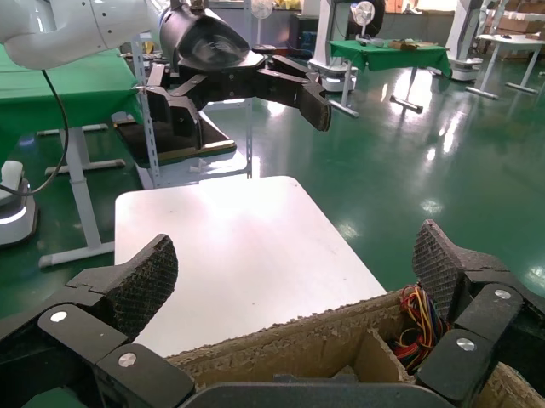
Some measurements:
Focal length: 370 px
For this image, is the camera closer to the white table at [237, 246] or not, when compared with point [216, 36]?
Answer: No
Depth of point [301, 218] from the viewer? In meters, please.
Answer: 1.066
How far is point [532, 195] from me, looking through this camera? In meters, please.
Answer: 2.617
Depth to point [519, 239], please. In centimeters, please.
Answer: 218.3
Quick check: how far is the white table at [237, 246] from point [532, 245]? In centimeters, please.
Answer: 198.0
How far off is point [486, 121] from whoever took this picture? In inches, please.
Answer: 153.0
